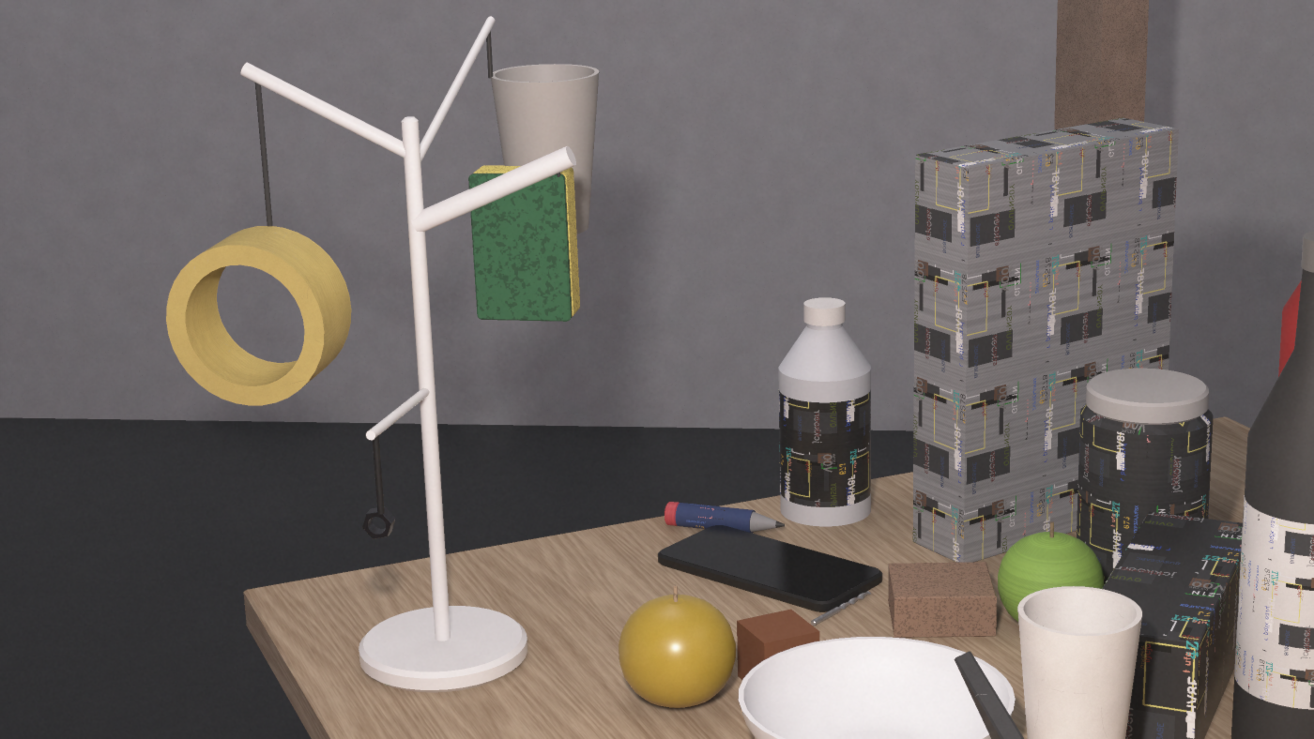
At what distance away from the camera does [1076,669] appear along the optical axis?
1148 millimetres

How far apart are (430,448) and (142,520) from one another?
2.606m

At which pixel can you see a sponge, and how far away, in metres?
(527, 250), 1.309 metres

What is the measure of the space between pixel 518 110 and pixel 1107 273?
0.431 meters

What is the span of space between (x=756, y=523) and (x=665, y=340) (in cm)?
260.8

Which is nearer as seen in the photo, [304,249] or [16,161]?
[304,249]

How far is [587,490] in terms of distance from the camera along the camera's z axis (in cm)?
391.6

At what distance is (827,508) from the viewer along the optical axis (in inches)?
62.94

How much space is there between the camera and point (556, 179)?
1.292m

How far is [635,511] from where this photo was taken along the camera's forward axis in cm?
381.2

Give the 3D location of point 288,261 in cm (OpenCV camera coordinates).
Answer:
(-21.9, -6.4, 129.4)

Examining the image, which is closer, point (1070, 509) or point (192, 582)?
point (1070, 509)

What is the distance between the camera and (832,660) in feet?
4.297

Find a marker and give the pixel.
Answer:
[717,517]

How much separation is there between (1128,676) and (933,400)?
1.271 ft

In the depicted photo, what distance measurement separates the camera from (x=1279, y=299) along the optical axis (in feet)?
13.156

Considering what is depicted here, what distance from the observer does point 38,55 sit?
4.175m

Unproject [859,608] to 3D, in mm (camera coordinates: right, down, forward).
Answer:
(135, 160, 1460)

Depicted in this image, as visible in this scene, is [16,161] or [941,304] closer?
[941,304]
